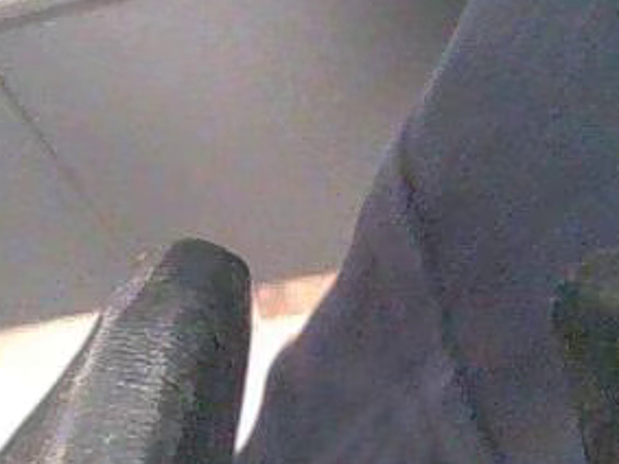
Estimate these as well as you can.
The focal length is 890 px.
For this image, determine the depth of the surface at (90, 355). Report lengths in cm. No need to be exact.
Close to 7 cm.

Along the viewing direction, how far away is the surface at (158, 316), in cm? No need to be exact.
7 cm, roughly.

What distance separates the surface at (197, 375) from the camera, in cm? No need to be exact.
Close to 7 cm.

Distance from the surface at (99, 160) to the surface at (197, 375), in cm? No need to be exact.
It's about 61 cm.

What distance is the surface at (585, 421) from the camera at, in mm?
91 mm or so.

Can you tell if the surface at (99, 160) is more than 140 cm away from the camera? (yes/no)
No.

